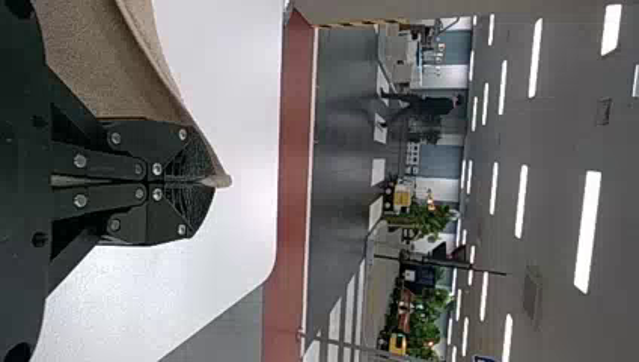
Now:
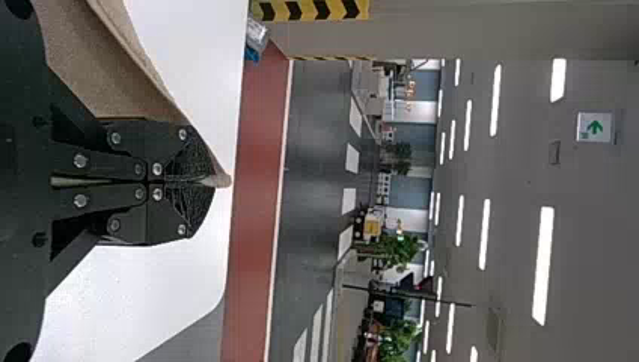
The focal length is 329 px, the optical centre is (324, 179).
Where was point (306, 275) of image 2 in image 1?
[339, 246]
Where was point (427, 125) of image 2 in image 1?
[457, 91]
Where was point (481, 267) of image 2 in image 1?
[517, 236]
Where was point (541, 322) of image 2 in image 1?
[584, 289]
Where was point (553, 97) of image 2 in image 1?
[605, 49]
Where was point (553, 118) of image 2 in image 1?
[604, 73]
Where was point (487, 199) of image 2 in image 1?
[524, 165]
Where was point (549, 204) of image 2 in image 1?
[595, 168]
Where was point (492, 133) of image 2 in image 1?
[530, 95]
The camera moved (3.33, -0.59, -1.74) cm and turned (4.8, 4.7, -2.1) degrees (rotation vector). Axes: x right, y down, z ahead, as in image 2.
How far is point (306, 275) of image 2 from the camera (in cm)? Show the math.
In image 1: (339, 246)
Lens distortion: small
With the camera's turn undone = (339, 246) rotated by (-4.8, -4.7, 2.1) degrees = (309, 275)
Disparity in x = 309 - 306 = 3 px, too small to triangulate
Depth: about 435.8 cm
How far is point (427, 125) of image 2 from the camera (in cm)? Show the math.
In image 1: (457, 91)
Lens distortion: small
With the camera's turn undone = (457, 91) rotated by (-4.8, -4.7, 2.1) degrees = (427, 126)
Disparity in y = 126 - 125 = 1 px, too small to triangulate
Depth: about 1301.7 cm
